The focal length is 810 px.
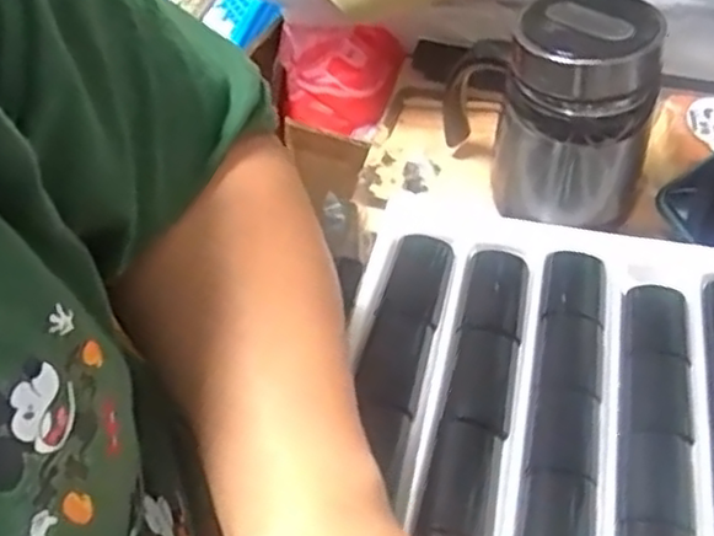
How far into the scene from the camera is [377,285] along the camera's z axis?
0.477m

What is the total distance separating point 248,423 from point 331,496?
0.041 m

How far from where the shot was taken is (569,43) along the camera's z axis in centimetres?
41.8

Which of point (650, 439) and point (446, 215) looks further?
point (446, 215)

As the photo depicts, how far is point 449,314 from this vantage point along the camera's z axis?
44.3cm

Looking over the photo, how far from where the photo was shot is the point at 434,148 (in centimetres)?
55.1

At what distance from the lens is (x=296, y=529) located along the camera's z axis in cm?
25.4

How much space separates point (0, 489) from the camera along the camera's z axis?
0.204 metres

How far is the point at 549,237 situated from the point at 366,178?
5.36 inches

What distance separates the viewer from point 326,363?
30.7 cm

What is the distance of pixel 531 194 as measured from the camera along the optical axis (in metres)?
0.487

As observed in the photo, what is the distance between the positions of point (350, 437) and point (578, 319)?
189 millimetres

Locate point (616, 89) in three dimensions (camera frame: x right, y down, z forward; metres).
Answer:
(0.136, -0.093, 0.407)

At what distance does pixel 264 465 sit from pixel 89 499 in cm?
6.3

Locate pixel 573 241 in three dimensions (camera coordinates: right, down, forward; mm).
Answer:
(128, -16, 464)

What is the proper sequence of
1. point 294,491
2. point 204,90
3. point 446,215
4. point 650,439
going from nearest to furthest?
1. point 294,491
2. point 204,90
3. point 650,439
4. point 446,215

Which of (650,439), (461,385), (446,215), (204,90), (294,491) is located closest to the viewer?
(294,491)

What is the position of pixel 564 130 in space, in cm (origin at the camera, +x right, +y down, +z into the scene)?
(11.4, -7.5, 42.8)

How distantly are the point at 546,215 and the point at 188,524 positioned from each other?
265mm

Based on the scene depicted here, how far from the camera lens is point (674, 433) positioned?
0.370 m

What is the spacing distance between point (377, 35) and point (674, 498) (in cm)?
41.2

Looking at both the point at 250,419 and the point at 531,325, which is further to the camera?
the point at 531,325

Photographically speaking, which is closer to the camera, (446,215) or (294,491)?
(294,491)
